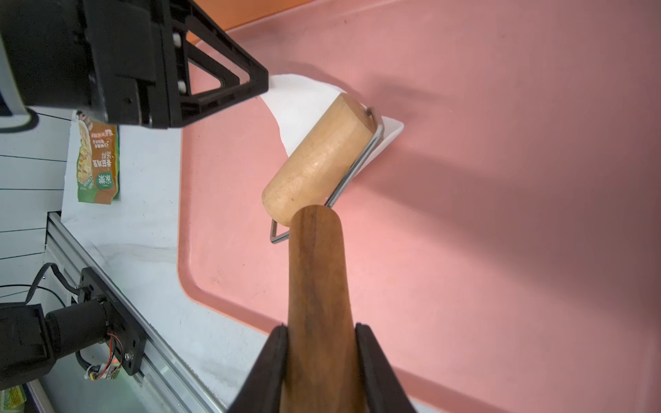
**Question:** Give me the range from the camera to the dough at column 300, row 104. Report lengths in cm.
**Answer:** 19.5 cm.

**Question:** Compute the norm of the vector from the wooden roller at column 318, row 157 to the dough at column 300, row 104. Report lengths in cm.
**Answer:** 7.4 cm.

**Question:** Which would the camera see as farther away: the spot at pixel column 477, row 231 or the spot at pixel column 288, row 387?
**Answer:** The spot at pixel column 477, row 231.

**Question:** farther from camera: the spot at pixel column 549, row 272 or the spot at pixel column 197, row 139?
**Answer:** The spot at pixel column 197, row 139.

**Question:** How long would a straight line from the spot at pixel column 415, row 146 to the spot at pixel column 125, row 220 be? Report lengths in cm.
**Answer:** 40.7 cm.

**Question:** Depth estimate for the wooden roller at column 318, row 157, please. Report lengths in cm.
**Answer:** 14.5 cm.

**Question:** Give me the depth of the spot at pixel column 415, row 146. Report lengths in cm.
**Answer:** 16.6 cm.

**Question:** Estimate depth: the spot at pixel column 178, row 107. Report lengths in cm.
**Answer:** 12.1 cm.

